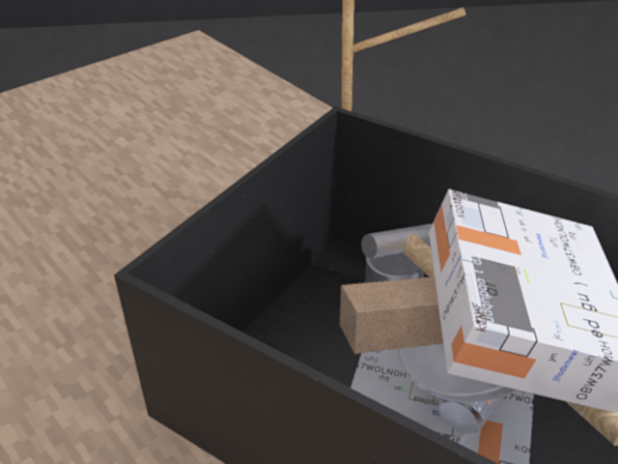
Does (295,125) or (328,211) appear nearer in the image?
(328,211)

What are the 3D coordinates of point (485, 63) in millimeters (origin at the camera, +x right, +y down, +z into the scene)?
(701, -670, 2946)

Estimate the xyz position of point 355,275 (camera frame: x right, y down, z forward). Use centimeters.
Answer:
(6.6, 6.2, 104.2)

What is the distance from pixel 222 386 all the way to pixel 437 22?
1.883 feet

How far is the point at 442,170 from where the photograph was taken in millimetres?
924

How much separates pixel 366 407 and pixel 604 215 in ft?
1.309

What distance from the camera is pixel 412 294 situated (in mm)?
758

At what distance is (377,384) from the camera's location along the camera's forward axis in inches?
35.03

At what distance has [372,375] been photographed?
2.954ft

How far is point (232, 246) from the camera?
34.32 inches

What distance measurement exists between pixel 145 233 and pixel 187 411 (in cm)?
40.4

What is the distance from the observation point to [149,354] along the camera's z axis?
77.5cm

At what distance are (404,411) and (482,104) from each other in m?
2.013

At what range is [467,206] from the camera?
30.06 inches

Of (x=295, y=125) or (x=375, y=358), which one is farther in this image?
(x=295, y=125)

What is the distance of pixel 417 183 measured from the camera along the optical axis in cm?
95.8

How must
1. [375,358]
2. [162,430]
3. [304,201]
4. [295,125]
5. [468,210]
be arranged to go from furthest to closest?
[295,125], [304,201], [375,358], [162,430], [468,210]
